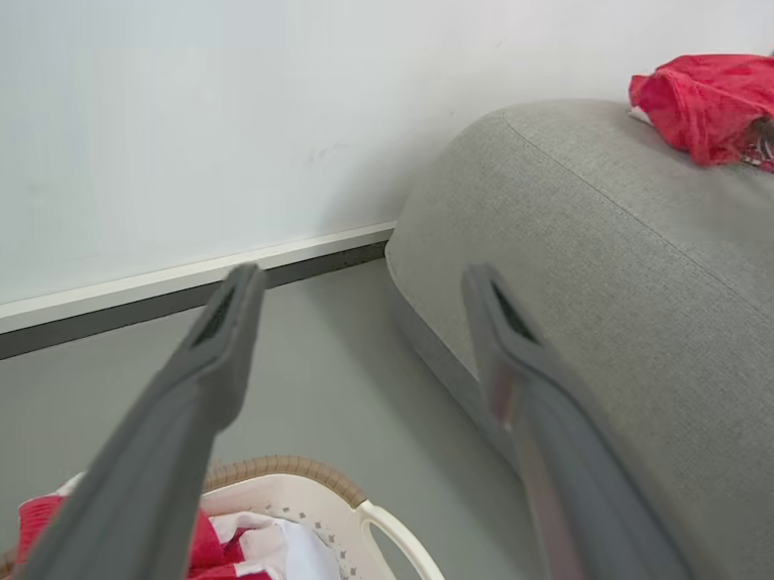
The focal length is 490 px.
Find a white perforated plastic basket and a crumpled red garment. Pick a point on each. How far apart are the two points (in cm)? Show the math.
White perforated plastic basket: pixel (335, 499), depth ≈ 33.5 cm
Crumpled red garment: pixel (712, 102), depth ≈ 42.5 cm
Difference across the image ≈ 44.4 cm
Depth difference = 42.5 − 33.5 = 9.0 cm
Straight-line distance = √(difference across the image² + depth difference²) = √(44.4² + 9.0²) = 45.3 cm
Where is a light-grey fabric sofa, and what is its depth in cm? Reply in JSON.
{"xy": [663, 339], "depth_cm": 36.9}
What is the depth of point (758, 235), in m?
0.386
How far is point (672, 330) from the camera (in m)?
0.365
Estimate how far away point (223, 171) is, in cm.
49.7
